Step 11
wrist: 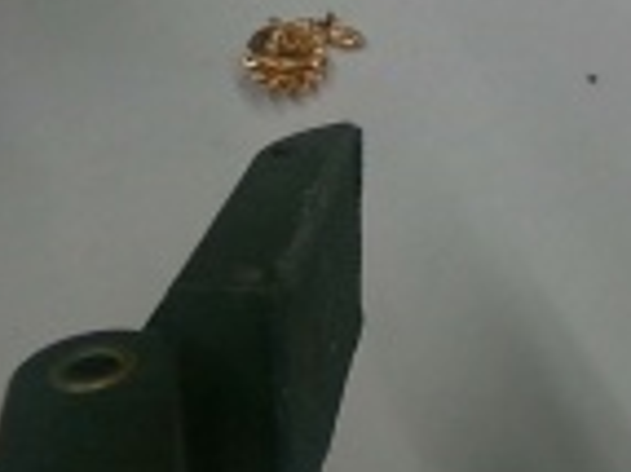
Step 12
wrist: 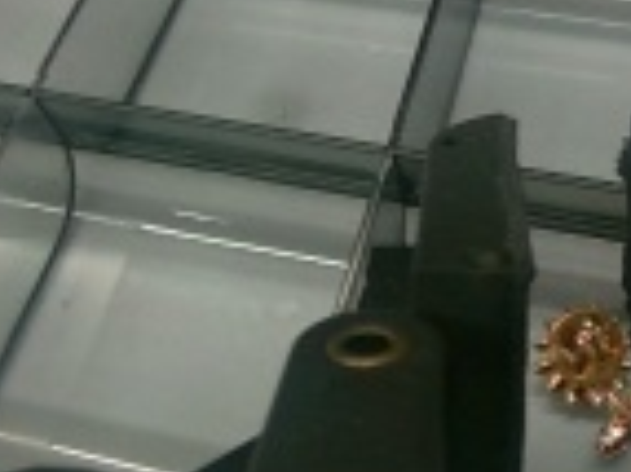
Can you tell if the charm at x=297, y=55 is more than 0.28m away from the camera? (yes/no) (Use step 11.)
No
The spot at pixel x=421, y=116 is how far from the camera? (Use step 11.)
0.163m
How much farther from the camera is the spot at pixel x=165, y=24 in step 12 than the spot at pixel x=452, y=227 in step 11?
0.041m
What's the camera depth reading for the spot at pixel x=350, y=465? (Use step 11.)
0.136m
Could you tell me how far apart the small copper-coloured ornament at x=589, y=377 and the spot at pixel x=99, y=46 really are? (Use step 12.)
0.100m
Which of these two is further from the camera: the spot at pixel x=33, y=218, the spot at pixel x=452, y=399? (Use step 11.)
The spot at pixel x=33, y=218
